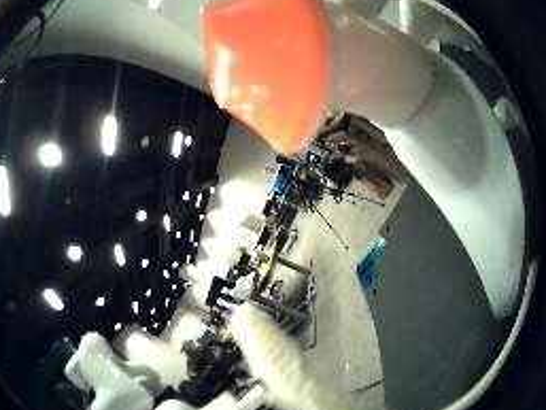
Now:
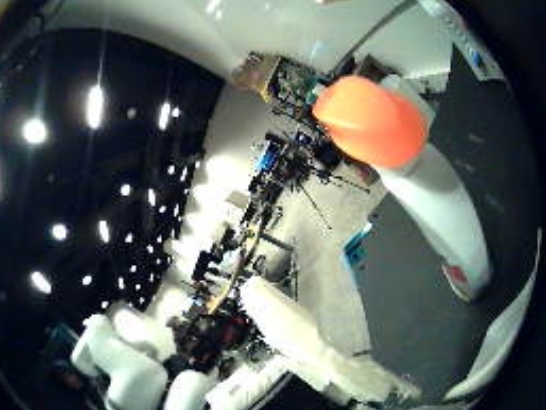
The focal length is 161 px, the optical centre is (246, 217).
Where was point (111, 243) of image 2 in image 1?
[126, 266]
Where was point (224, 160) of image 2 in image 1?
[238, 186]
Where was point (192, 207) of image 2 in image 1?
[207, 232]
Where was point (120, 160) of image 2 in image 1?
[135, 185]
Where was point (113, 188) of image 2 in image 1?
[129, 212]
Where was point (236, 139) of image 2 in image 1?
[251, 165]
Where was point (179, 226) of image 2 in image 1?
[195, 251]
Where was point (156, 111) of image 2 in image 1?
[169, 139]
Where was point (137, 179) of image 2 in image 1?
[152, 205]
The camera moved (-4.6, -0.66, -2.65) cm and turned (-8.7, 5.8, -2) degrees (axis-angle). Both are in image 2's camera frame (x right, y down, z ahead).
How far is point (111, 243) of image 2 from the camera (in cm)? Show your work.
Same point in image 1: (126, 266)
Lens distortion: too large to triangulate
Estimated depth: about 365.9 cm
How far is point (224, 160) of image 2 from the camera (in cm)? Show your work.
Same point in image 1: (238, 186)
Lens distortion: small
Corrected for the turn = (238, 186) rotated by (8.7, -5.8, 2) degrees = (222, 159)
Shift in x = 222 - 224 = -2 px, too small to triangulate
Estimated depth: about 579.9 cm
